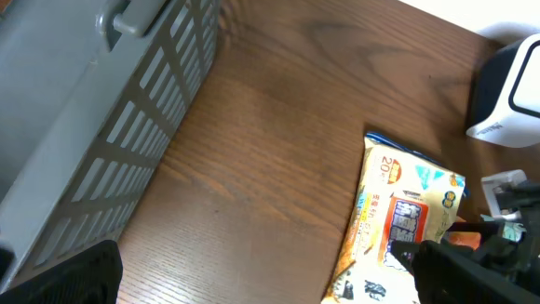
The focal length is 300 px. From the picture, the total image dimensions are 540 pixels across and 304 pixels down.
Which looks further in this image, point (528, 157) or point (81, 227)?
point (528, 157)

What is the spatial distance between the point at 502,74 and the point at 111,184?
44.2 centimetres

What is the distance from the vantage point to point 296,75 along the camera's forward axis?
1.340 ft

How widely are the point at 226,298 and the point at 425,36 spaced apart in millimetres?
449

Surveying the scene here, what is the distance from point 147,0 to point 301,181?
28.9 centimetres

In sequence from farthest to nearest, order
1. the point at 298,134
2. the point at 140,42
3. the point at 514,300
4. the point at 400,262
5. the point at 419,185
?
the point at 298,134, the point at 419,185, the point at 400,262, the point at 140,42, the point at 514,300

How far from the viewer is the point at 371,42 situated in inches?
16.85

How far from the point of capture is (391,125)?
41.4cm

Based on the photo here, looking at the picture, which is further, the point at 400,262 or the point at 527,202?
the point at 400,262

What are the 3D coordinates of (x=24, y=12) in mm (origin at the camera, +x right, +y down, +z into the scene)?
(-289, -164, 348)

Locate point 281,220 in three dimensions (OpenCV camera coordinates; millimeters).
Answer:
(14, 86, 379)

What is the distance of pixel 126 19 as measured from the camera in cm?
13.1

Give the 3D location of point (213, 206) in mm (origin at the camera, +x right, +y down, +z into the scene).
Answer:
(-70, 68, 372)

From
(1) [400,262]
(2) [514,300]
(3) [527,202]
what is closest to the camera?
(2) [514,300]

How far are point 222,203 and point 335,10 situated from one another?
1.015 feet

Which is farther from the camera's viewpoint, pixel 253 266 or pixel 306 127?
pixel 306 127

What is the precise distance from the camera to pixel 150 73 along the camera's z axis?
176 millimetres

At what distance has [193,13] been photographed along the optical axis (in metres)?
0.20

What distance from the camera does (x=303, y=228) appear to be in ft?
1.25

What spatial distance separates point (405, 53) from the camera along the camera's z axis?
43.1cm

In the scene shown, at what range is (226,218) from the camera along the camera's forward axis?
0.37 meters

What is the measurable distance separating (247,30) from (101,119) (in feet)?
1.04

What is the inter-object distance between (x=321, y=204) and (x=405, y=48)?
0.25 metres
